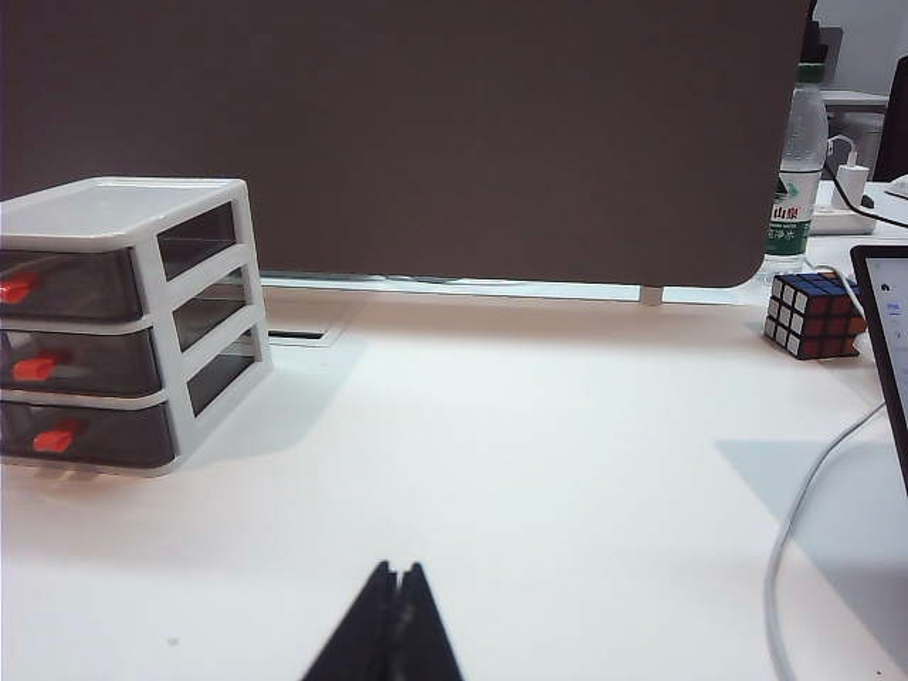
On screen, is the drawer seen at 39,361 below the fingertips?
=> no
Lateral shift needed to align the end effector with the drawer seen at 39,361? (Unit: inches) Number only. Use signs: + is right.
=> -9.8
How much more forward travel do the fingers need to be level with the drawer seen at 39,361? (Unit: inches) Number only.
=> 10.1
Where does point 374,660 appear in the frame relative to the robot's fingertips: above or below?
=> below
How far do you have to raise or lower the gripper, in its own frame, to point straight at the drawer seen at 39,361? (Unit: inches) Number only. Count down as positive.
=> 5.2
